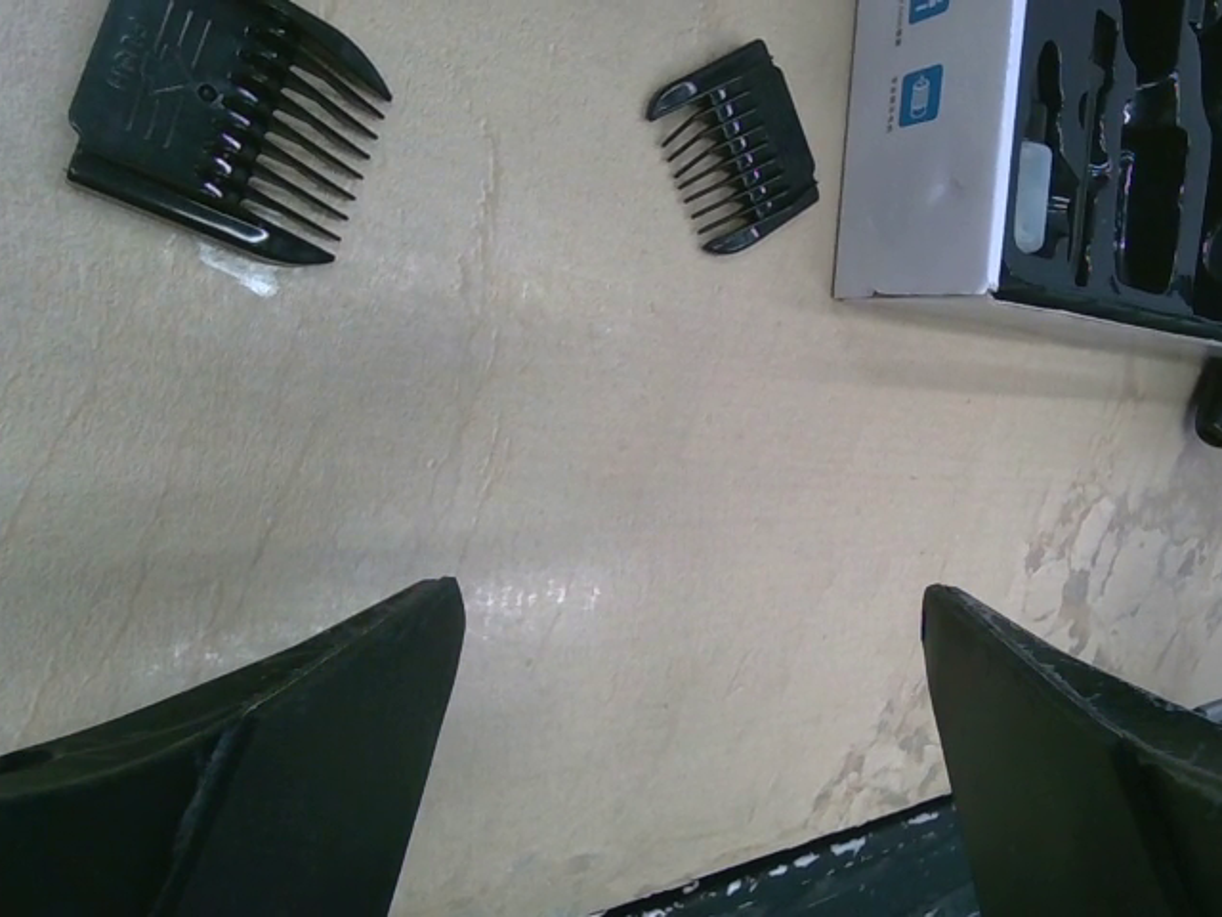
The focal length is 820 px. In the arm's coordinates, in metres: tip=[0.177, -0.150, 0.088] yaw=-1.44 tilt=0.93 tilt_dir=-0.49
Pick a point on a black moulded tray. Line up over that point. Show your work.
Black moulded tray: at (1177, 90)
Going straight down, the gripper lands at: (504, 524)
Gap right in the picture ~ 0.235 m
Gap up in the picture ~ 0.141 m
Picture right, in the arm's axes = (cos(yaw), sin(yaw)) = (cos(-1.44), sin(-1.44)) = (0.130, -0.991)
Picture up, in the arm's axes = (-sin(yaw), cos(yaw)) = (0.991, 0.130)
Move = gap right * picture right + gap up * picture up = 0.235 * (0.130, -0.991) + 0.141 * (0.991, 0.130) = (0.170, -0.215) m
New position = tip + move = (0.177, -0.150) + (0.170, -0.215) = (0.347, -0.365) m
Length of the move = sqrt(0.170**2 + (-0.215)**2) = 0.274 m
Lined up already (within 0.02 m)? 0.274 >= 0.02, so no
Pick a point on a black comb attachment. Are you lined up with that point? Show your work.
Black comb attachment: at (739, 157)
Going straight down, the gripper lands at: (504, 524)
Gap right in the picture ~ 0.067 m
Gap up in the picture ~ 0.099 m
Picture right, in the arm's axes = (cos(yaw), sin(yaw)) = (cos(-1.44), sin(-1.44)) = (0.130, -0.991)
Picture up, in the arm's axes = (-sin(yaw), cos(yaw)) = (0.991, 0.130)
Move = gap right * picture right + gap up * picture up = 0.067 * (0.130, -0.991) + 0.099 * (0.991, 0.130) = (0.107, -0.054) m
New position = tip + move = (0.177, -0.150) + (0.107, -0.054) = (0.284, -0.204) m
Length of the move = sqrt(0.107**2 + (-0.054)**2) = 0.120 m
Lined up (within 0.02 m)? 0.120 >= 0.02, so no
